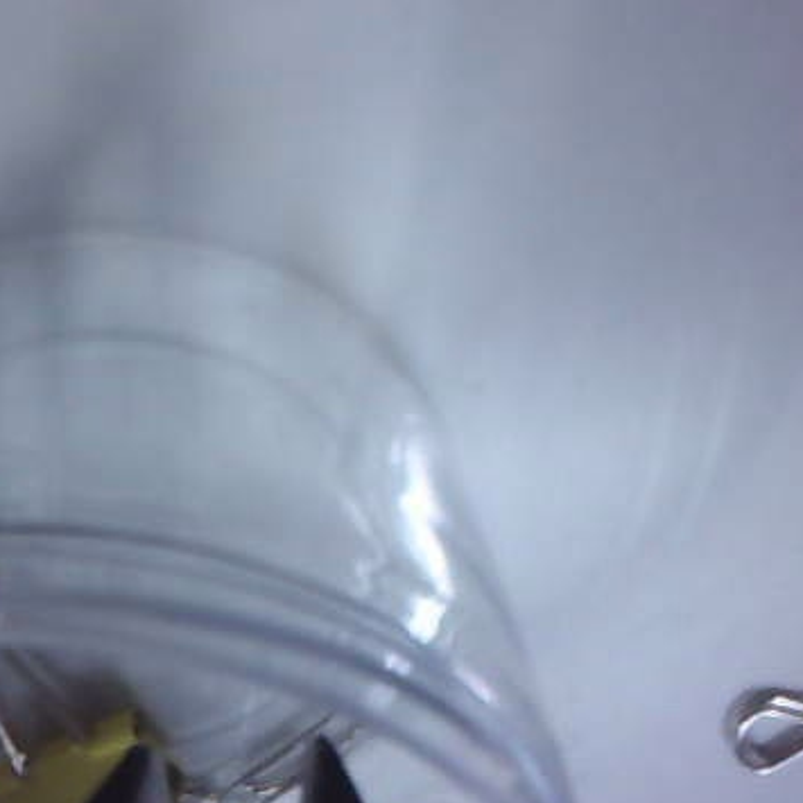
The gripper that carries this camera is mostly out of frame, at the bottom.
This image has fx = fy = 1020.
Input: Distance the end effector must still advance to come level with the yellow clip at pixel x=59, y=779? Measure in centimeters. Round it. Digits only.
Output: 4
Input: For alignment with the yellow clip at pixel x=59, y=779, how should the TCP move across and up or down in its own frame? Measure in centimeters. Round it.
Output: left by 3, down by 5
